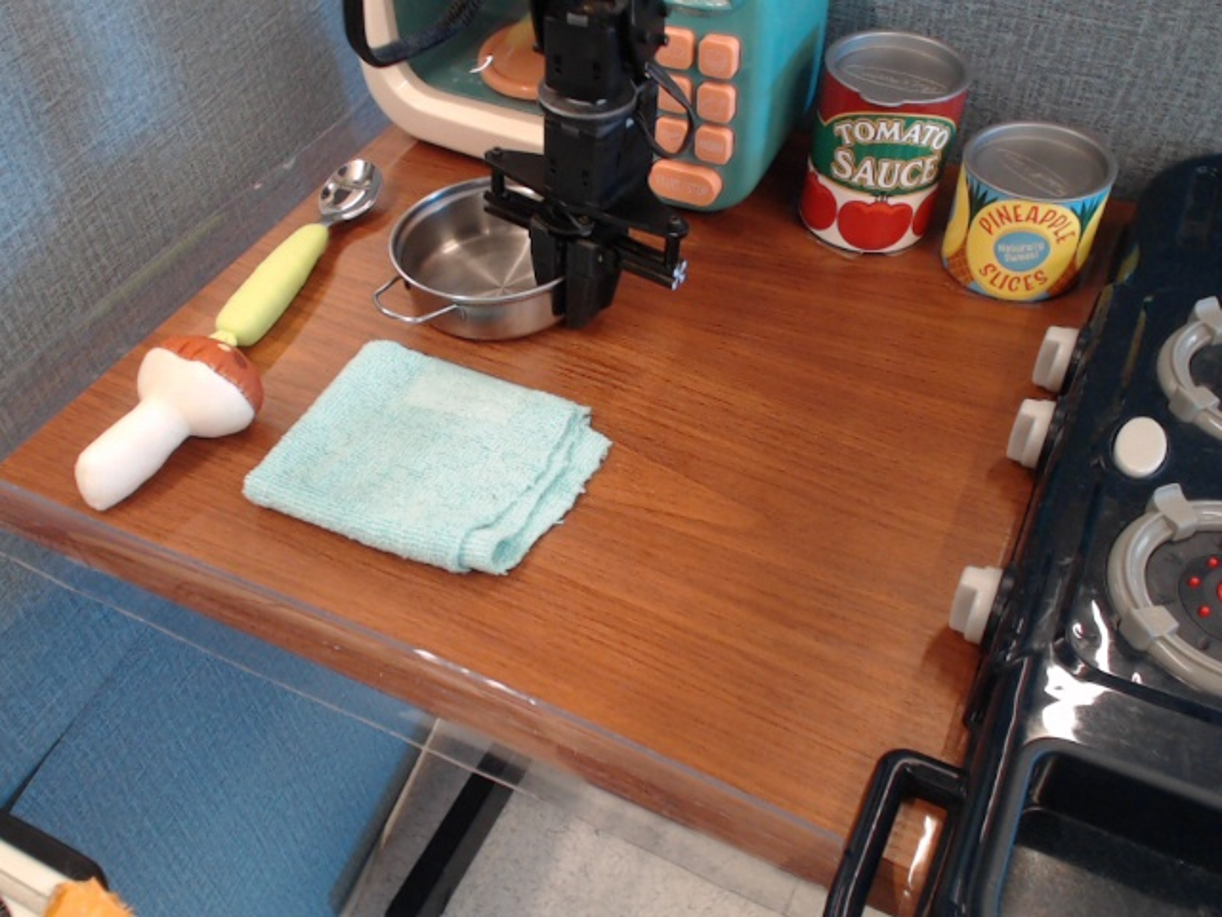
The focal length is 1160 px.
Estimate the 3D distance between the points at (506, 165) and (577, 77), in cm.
6.8
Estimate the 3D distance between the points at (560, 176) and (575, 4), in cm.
7.0
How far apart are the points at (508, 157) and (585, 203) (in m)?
0.050
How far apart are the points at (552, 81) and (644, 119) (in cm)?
5.0
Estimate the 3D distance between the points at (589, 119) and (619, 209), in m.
0.045
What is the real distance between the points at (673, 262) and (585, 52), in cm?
9.4
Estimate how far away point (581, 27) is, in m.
0.437
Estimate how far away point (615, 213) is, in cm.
48.5
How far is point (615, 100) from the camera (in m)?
0.460
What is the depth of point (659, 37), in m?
0.466
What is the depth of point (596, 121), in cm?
45.5
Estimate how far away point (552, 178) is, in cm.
48.9
